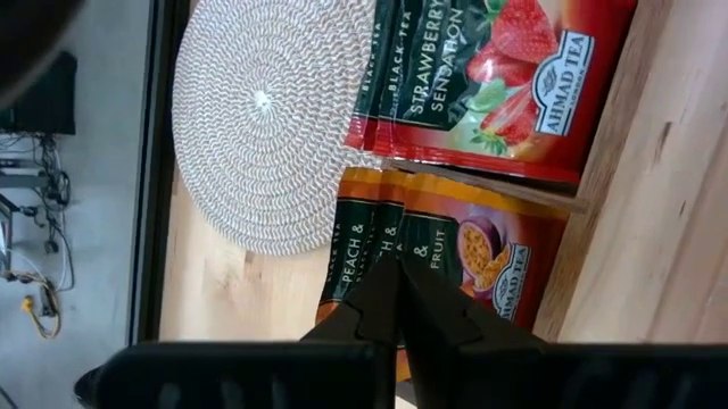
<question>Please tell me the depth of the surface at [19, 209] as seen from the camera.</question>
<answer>2.504m</answer>
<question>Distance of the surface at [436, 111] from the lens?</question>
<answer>0.119m</answer>
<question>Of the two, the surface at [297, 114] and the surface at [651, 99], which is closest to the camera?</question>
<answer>the surface at [651, 99]</answer>
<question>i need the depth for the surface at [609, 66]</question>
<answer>0.119m</answer>
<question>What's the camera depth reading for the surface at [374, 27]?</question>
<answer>0.126m</answer>
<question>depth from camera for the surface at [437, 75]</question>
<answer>0.116m</answer>
